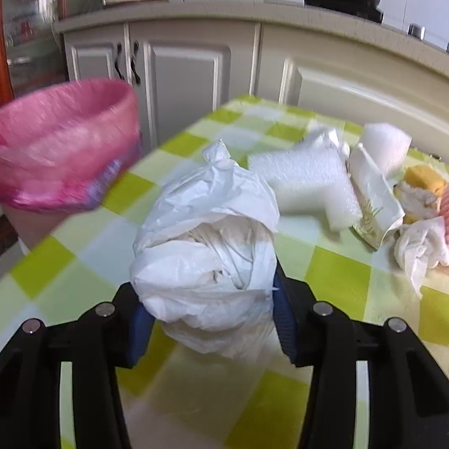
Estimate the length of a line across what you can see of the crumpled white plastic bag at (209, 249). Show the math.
Actual size ≈ 5.3 cm
Edge pixels: (133, 247), (274, 251)
Size in pixels = √((274 − 133)² + (251 − 247)²) = 141 px
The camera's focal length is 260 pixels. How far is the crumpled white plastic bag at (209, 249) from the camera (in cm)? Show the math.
Depth = focal length × actual size / size in pixels = 260 × 5.3 / 141 = 9.8 cm
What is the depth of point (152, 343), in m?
0.142
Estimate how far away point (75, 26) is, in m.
0.632
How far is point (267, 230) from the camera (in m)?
0.095
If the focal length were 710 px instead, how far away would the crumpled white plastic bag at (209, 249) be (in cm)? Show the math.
Depth = focal length × actual size / size in pixels = 710 × 5.3 / 141 = 26.7 cm
